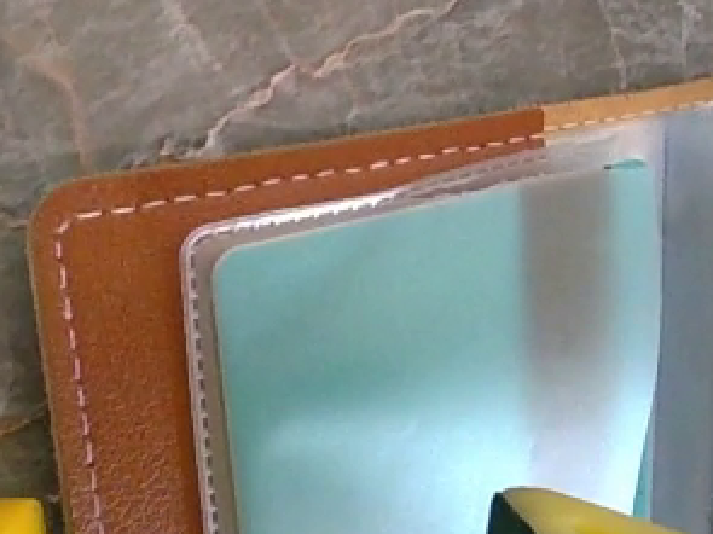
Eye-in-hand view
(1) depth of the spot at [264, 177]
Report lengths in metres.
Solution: 0.091 metres
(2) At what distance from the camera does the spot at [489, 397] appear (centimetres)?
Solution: 10.8 centimetres
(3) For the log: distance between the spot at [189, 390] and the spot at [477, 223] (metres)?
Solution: 0.034 metres
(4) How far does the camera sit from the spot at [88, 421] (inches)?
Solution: 3.5 inches
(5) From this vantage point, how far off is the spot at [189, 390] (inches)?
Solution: 3.6 inches
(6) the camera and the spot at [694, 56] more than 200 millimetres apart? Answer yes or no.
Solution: no
